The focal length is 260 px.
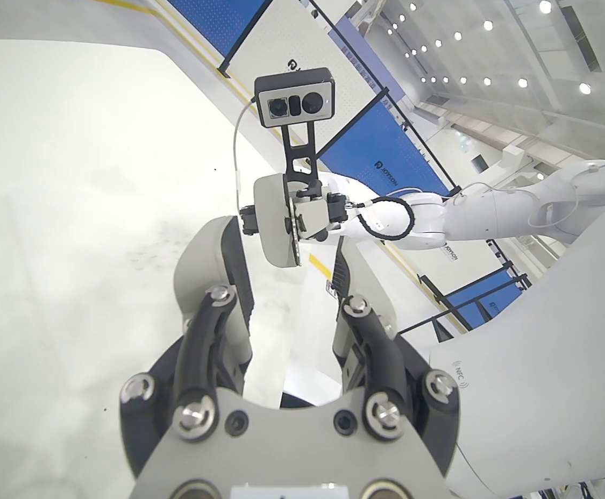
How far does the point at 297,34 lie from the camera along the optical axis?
8.178ft

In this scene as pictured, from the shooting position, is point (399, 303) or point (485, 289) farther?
point (485, 289)

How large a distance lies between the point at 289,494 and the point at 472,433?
1.259ft

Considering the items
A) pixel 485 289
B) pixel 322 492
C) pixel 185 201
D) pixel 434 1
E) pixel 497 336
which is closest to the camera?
pixel 322 492

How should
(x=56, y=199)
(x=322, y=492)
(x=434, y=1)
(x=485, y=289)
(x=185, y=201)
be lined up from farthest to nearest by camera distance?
(x=434, y=1) → (x=485, y=289) → (x=185, y=201) → (x=56, y=199) → (x=322, y=492)

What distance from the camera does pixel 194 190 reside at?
1.421 feet

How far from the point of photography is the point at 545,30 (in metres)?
3.704

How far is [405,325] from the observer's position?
2841 mm

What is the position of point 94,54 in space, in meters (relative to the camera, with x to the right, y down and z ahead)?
(-0.366, -0.342, 0.410)

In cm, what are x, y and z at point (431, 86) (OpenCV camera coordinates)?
(337.5, -426.2, 651.2)

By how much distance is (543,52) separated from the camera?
398.2 centimetres

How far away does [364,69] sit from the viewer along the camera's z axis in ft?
8.724

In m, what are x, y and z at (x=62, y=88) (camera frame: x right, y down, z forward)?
(-0.341, -0.228, 0.330)

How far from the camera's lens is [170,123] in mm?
477

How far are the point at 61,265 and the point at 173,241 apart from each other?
0.127 metres

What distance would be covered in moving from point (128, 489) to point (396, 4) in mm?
8548

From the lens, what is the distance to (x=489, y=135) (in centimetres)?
533.5

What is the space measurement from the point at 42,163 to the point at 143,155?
5.40 inches

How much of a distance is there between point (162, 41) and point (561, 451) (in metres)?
3.171

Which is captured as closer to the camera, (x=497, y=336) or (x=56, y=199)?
(x=56, y=199)

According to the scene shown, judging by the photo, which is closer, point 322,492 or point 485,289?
point 322,492

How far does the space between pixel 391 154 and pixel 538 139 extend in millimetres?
3977

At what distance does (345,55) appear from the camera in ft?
8.423
